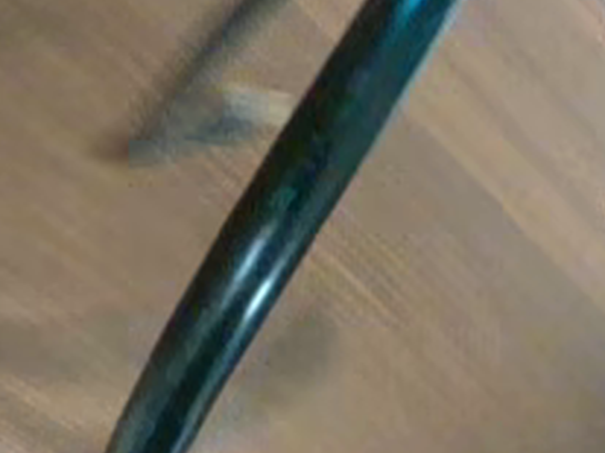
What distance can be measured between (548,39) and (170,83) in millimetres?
232

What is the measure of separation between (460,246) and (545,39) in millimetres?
128

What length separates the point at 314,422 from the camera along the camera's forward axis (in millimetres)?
426

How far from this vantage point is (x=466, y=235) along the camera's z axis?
48.6cm

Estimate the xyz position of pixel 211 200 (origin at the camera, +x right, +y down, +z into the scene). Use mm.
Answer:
(-40, -11, 401)

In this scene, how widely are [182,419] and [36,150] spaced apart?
0.957ft

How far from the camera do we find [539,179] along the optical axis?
520 millimetres

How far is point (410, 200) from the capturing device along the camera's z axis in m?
0.47

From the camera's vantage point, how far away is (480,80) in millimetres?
499

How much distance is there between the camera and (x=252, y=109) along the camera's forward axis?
1.363 feet

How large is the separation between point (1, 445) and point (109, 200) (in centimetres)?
10.3

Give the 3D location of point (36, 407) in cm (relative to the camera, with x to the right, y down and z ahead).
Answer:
(-10.1, 6.9, 34.9)

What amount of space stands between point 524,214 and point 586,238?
1.84 inches

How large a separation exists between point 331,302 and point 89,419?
0.13 metres

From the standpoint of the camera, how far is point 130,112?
379 millimetres

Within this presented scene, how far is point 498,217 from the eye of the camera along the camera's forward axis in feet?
1.64

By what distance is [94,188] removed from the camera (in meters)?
0.37

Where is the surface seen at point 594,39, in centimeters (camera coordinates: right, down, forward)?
(15.6, -10.3, 55.3)
